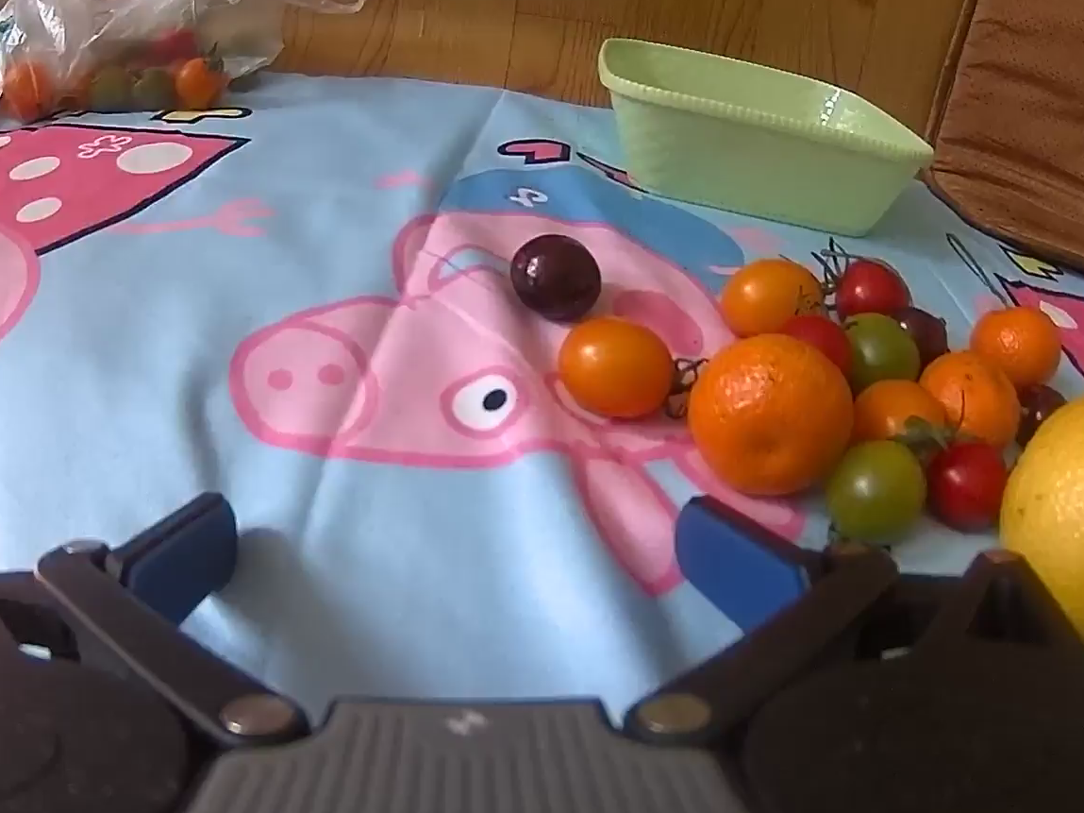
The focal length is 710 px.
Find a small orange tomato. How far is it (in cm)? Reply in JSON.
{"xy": [613, 362], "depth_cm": 18.0}
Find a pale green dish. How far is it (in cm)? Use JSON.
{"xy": [718, 132], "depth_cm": 29.1}
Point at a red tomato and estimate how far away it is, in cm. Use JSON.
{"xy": [969, 477], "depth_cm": 15.0}
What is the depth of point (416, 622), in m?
0.136
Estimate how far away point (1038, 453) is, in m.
0.129
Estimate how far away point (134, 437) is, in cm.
16.8
